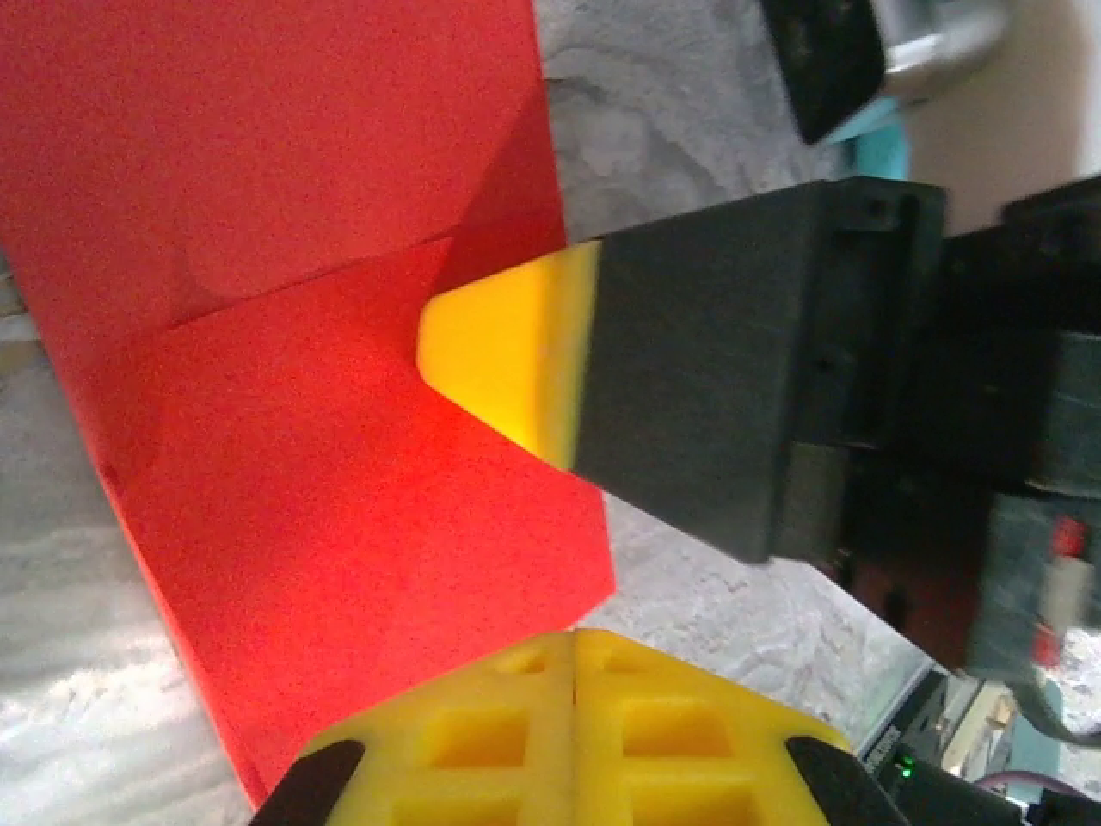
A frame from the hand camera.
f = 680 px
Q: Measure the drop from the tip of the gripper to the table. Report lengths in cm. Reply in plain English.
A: The tips are 5.1 centimeters up.
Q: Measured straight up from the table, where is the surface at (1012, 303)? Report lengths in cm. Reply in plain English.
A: It's 8.5 centimeters up.
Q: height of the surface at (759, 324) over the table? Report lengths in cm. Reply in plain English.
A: Its height is 5.9 centimeters.
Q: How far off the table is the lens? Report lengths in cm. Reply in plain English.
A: It's 10.9 centimeters up.
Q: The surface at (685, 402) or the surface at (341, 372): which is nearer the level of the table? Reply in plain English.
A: The surface at (341, 372) is lower.
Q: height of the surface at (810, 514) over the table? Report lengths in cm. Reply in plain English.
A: Its height is 6.5 centimeters.
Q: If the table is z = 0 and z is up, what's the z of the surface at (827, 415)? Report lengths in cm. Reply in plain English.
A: It's 6.5 centimeters up.
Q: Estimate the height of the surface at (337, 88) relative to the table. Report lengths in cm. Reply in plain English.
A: It's 0.0 centimeters up.
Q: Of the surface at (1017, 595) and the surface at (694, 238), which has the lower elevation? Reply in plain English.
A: It's the surface at (694, 238).
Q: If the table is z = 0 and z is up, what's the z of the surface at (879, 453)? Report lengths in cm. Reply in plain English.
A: It's 7.1 centimeters up.
